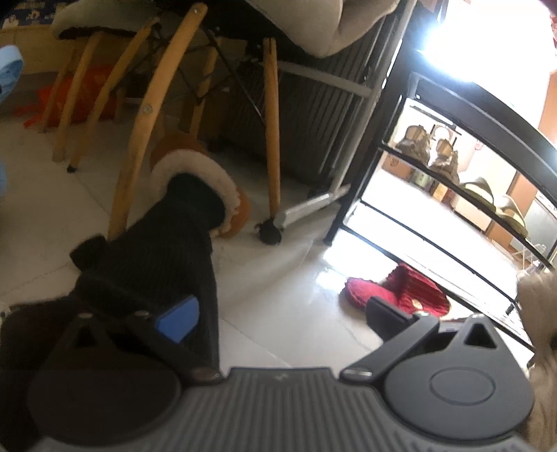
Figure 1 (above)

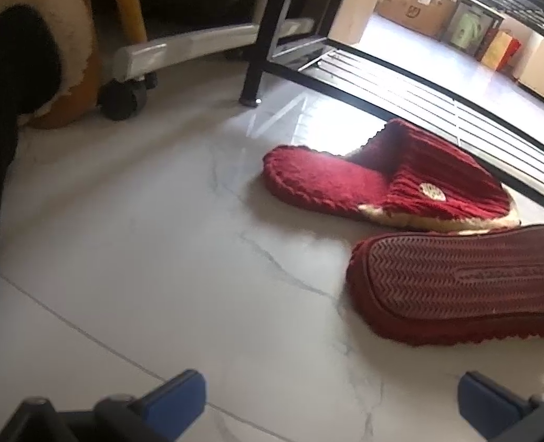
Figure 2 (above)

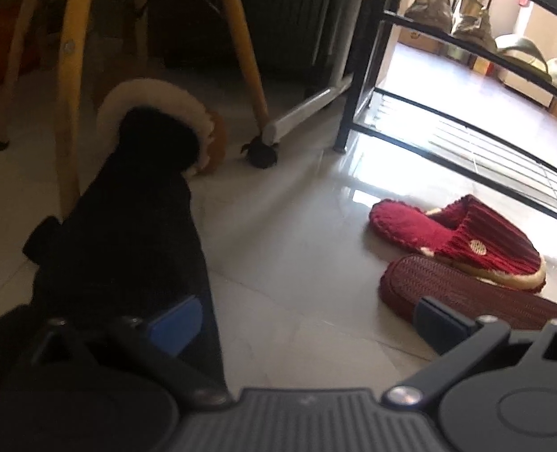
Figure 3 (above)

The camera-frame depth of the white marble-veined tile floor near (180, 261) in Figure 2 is 249 mm.
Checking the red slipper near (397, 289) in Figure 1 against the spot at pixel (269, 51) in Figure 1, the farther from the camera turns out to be the red slipper near (397, 289) in Figure 1.
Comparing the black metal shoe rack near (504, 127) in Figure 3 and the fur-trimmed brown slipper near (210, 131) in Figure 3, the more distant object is the black metal shoe rack.
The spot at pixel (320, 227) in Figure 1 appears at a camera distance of 651 mm.
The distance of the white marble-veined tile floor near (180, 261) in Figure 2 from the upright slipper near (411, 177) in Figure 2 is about 223 mm.
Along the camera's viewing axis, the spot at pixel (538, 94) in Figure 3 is 1908 mm out.
